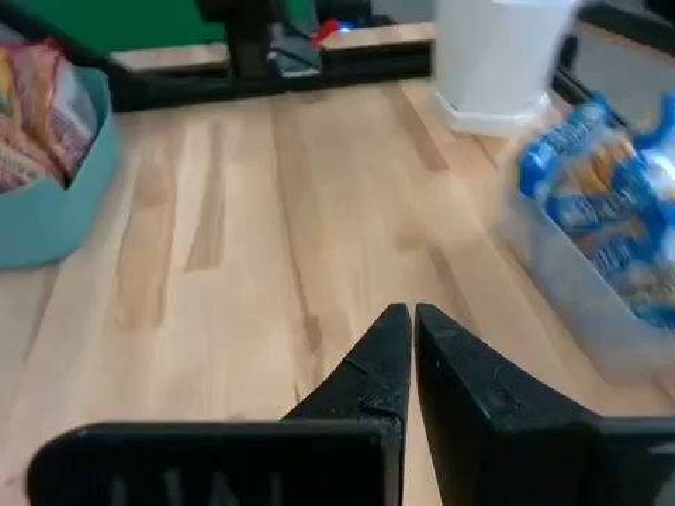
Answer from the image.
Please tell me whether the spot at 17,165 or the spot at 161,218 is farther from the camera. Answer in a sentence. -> The spot at 161,218 is more distant.
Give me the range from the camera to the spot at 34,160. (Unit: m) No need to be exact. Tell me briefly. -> Roughly 0.40 m.
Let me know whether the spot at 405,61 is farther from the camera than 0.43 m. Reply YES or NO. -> YES
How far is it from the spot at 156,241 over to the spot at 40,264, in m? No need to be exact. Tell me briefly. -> Around 0.09 m.
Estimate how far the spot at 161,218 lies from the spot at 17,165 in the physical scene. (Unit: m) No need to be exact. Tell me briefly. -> 0.11 m
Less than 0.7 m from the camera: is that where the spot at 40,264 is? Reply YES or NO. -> YES
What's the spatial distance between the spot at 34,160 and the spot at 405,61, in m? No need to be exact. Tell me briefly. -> Roughly 0.45 m in a straight line.
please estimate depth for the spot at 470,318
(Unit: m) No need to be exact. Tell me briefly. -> 0.33 m from the camera.
